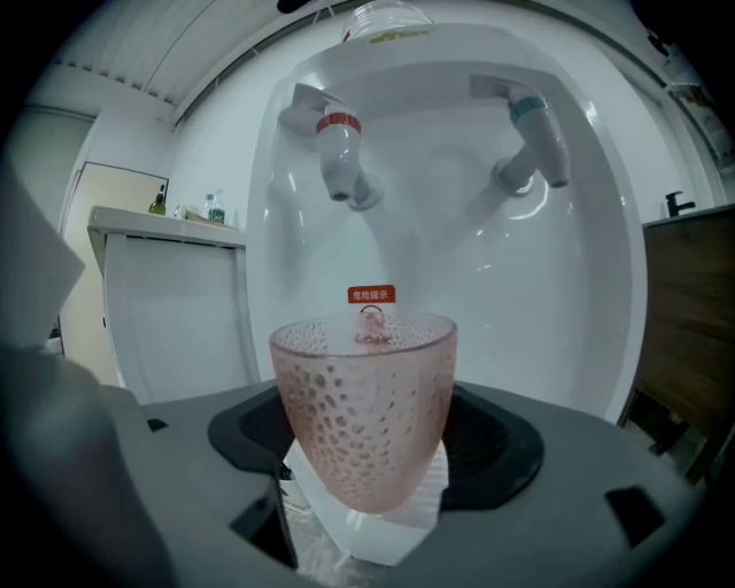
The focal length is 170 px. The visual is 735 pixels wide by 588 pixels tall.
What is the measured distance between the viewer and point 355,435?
4.9cm

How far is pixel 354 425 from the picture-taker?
49 mm

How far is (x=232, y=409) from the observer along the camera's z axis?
4.2 centimetres

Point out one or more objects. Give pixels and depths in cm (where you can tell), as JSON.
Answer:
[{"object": "blue-capped tap", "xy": [538, 141]}, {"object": "pink dimpled cup", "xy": [362, 408], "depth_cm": 4.9}, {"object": "red-capped tap", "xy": [343, 155]}]

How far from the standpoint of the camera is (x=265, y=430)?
0.163 ft
